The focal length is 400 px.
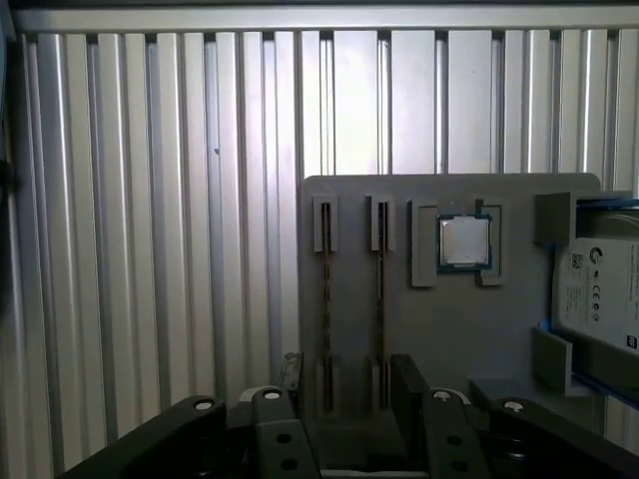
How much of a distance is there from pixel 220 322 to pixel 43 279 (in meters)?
0.13

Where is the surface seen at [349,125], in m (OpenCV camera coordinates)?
(0.020, -0.081, 0.269)

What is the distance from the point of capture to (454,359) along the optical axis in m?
0.27

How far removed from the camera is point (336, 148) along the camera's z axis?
27.0cm

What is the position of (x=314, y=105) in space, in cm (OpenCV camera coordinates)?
(-0.4, -9.5, 26.9)

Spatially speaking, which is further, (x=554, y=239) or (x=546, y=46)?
(x=546, y=46)

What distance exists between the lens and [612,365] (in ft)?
0.71

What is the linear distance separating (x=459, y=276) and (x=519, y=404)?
176 millimetres

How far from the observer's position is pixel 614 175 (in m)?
0.27

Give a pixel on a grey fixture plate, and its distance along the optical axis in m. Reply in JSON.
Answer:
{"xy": [430, 330], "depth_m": 0.273}

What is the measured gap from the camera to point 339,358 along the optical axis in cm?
27.4

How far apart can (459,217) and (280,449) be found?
20.9cm

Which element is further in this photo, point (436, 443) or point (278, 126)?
point (278, 126)

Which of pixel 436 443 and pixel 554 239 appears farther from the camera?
pixel 554 239

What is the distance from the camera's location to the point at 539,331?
0.870 feet

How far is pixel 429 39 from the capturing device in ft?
0.88

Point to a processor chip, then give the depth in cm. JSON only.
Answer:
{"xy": [464, 242], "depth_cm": 25.8}

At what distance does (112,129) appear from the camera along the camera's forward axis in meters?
0.27

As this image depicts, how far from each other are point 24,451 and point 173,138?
251mm
